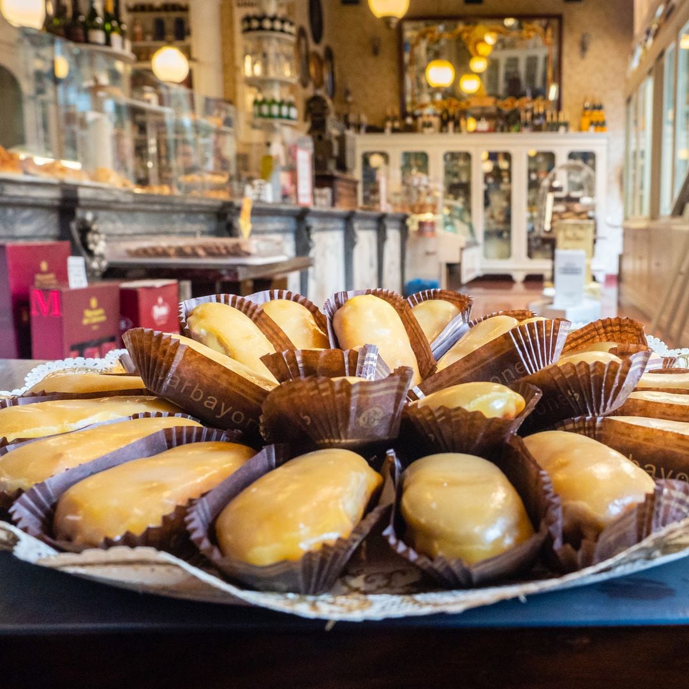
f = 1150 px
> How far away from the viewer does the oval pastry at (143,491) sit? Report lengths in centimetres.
45.6 cm.
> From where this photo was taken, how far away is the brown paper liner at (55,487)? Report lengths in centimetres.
46.2 cm.
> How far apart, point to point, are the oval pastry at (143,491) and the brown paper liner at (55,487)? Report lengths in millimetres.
37 mm.
